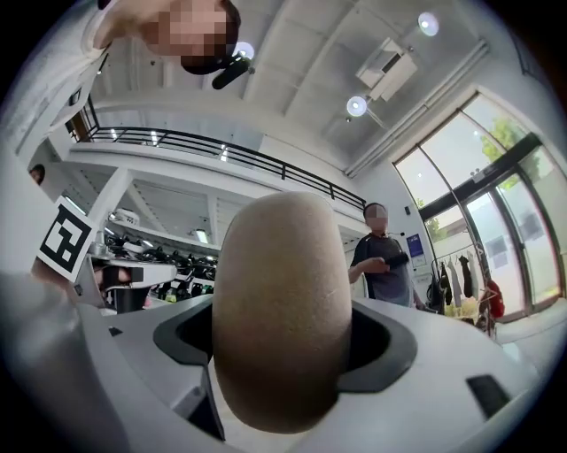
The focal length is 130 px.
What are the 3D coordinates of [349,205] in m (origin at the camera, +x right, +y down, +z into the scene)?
(1.915, -0.666, 3.373)

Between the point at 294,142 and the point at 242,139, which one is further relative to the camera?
the point at 242,139

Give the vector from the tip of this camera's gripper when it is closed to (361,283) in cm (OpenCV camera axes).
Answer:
(200.2, 124.0, 270.1)

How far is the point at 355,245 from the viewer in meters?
3.610

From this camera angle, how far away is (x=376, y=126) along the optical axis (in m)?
3.125

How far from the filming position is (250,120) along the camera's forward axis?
311.0 cm

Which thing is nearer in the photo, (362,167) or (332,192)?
(332,192)

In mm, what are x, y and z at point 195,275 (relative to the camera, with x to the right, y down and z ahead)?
(-949, 516, 1332)

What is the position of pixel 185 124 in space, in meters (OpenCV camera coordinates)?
(-3.587, -4.068, 3.696)

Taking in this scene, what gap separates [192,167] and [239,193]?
0.824 meters

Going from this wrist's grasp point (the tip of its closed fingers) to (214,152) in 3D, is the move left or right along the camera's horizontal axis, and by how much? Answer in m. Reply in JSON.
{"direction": "left", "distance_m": 1.216}

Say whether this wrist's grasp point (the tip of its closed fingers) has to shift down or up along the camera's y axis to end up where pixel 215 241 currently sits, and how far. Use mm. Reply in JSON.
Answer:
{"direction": "down", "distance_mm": 299}

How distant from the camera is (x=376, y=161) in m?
3.455

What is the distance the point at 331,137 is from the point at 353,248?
3.717m

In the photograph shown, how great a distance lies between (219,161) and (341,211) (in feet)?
7.866

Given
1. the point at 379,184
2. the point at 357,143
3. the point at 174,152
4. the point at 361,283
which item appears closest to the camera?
the point at 174,152

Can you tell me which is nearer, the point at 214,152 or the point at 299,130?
the point at 214,152

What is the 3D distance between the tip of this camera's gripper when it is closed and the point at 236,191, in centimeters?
192.7

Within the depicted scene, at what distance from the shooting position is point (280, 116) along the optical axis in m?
3.566

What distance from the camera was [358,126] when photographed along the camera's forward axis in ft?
10.899

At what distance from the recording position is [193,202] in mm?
2457

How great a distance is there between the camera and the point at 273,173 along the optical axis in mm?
2645

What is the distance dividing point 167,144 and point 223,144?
114.1 cm

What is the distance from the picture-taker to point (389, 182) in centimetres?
300.1

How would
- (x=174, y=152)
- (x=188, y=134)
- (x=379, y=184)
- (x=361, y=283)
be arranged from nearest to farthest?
(x=174, y=152) < (x=188, y=134) < (x=361, y=283) < (x=379, y=184)

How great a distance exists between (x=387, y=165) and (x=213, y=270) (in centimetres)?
494.8

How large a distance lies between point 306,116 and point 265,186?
332.1 cm
